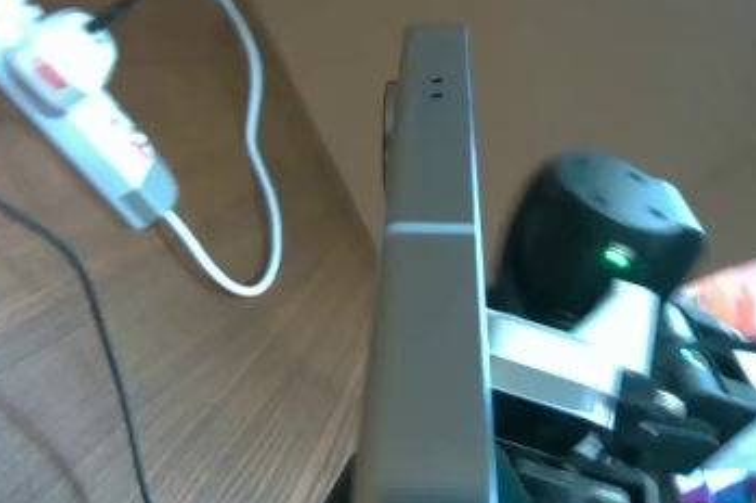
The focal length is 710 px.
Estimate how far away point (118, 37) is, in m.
0.591
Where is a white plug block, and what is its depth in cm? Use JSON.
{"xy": [20, 40], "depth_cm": 42.1}
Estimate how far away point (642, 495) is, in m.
0.242
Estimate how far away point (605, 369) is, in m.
0.195
